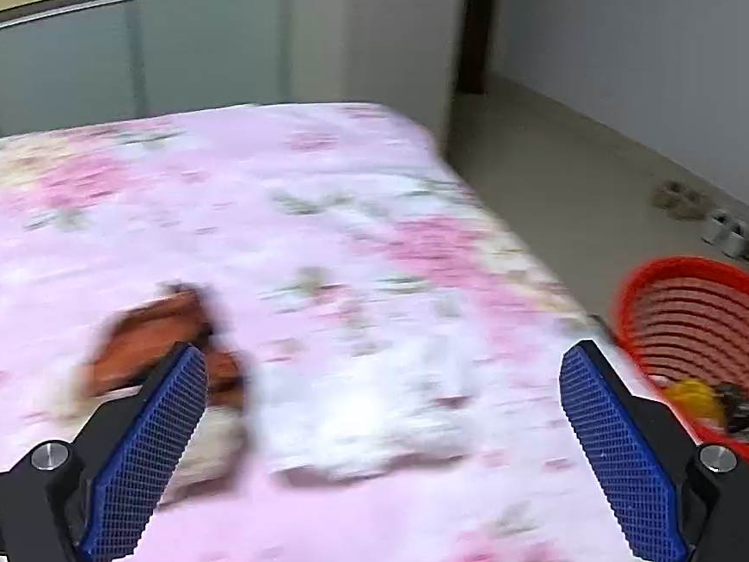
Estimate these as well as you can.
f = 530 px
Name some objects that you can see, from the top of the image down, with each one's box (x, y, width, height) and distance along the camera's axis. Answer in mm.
- shoe: [651, 181, 34, 28]; 1737 mm
- shoe: [667, 188, 47, 33]; 1688 mm
- shoe: [702, 208, 28, 37]; 1576 mm
- white crumpled tissue: [253, 330, 224, 150]; 248 mm

